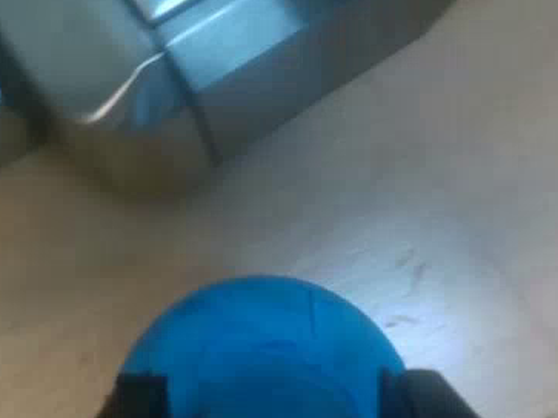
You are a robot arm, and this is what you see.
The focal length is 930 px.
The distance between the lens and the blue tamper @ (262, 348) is 5.3 in.
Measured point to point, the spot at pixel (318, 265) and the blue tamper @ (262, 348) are 3.5 in apart.
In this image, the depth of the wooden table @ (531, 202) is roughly 9.2 in.
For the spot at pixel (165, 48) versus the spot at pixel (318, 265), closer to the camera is the spot at pixel (165, 48).
